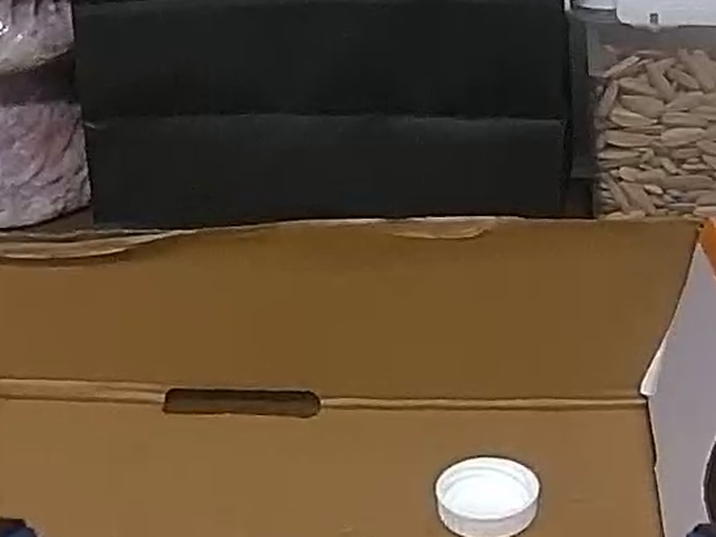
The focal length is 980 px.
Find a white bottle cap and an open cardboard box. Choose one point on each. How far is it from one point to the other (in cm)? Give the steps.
White bottle cap: at (490, 497), depth: about 28.2 cm
Open cardboard box: at (284, 324), depth: about 34.1 cm
Offset in the image plane: about 8.2 cm
Depth offset = 34.1 - 28.2 = 5.9 cm
Straight-line distance = sqrt(offset in the image plane^2 + depth offset^2) = sqrt(8.2^2 + 5.9^2) = 10.1 cm
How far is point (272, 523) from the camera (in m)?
0.294
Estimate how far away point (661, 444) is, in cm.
29.8
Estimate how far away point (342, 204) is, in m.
0.492
